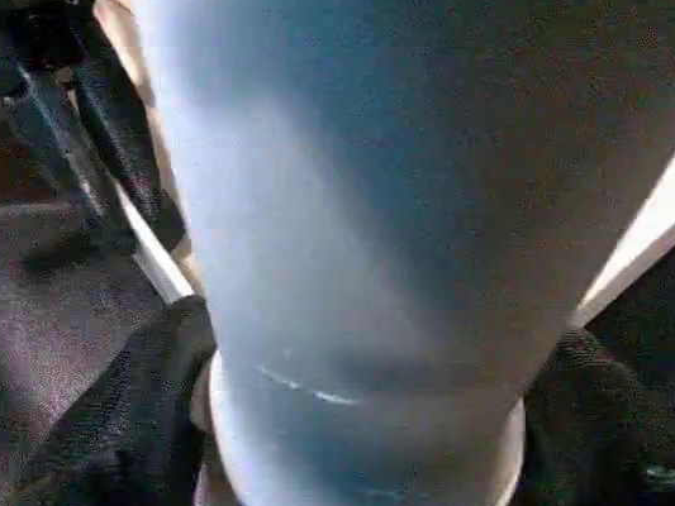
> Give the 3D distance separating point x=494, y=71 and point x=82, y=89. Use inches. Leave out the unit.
9.6
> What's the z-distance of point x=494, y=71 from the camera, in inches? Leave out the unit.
1.5
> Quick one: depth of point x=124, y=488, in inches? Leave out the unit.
2.3
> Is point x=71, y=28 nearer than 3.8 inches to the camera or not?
no
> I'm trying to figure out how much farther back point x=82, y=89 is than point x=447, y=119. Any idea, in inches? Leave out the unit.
7.6
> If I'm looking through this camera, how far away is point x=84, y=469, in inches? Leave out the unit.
2.3
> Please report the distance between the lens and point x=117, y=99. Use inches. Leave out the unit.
9.4
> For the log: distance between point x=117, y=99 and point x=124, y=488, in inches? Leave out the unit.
8.8
